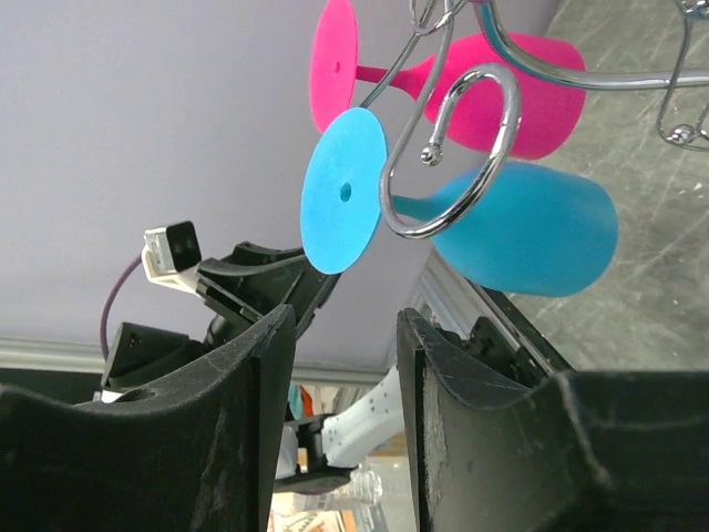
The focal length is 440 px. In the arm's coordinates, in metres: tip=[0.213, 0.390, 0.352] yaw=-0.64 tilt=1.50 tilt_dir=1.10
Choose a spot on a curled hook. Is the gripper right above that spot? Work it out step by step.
Curled hook: pixel (491, 71)
Spot straight below the gripper: right of the image
Offset right in the image ≈ 0.077 m, ignoring height (the point only appears left of the landing spot because of the viewpoint)
Offset up in the image ≈ 0.034 m
Image right, in the arm's axes = (cos(yaw), sin(yaw)) = (cos(-0.64), sin(-0.64)) = (0.802, -0.597)
Image up, in the arm's axes = (-sin(yaw), cos(yaw)) = (0.597, 0.802)
Move = offset right × image right + offset up × image up = 0.077 × (0.802, -0.597) + 0.034 × (0.597, 0.802) = (0.082, -0.019) m
Target = tip + move = (0.213, 0.390) + (0.082, -0.019) = (0.295, 0.371) m
Length of the move = √(0.082² + (-0.019)²) = 0.084 m
Lined up (within 0.02 m)? 0.084 ≥ 0.02, so no
